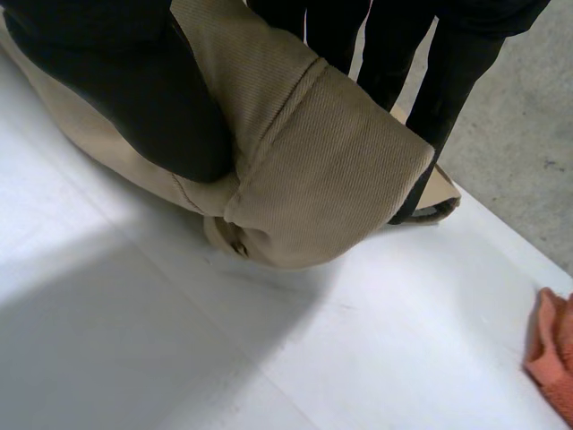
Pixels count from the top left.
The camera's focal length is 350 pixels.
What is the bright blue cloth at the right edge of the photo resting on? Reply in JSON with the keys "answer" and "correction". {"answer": "a white surface", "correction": "The cloth at the right edge is orange-red, not bright blue."}
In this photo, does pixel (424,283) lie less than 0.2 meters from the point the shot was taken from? Nope
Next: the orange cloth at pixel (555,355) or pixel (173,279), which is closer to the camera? pixel (173,279)
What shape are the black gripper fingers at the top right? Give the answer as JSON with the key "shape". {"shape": "long and narrow"}
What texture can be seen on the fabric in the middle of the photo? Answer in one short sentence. The fabric has fine, ribbed lines running across it.
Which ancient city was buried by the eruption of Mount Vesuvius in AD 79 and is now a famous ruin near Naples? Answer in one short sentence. The city was Pompeii.
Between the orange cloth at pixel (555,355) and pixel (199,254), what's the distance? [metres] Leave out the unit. 0.248
